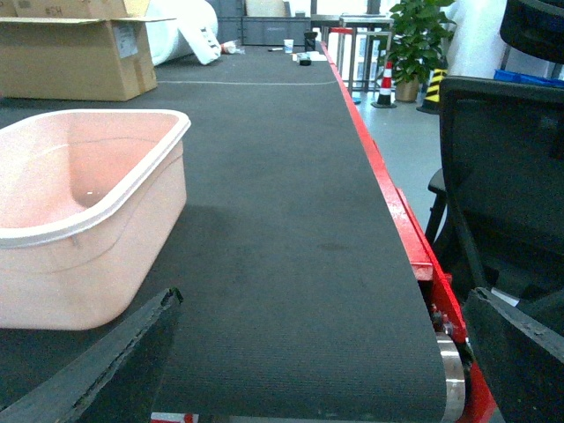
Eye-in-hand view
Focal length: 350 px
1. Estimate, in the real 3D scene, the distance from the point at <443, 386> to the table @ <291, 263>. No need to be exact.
214 millimeters.
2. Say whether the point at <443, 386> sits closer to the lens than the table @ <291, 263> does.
Yes.
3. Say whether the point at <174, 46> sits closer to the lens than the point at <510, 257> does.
No.
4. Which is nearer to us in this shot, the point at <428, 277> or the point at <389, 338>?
The point at <389, 338>.
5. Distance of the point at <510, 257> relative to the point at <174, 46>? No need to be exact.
1806 millimeters.
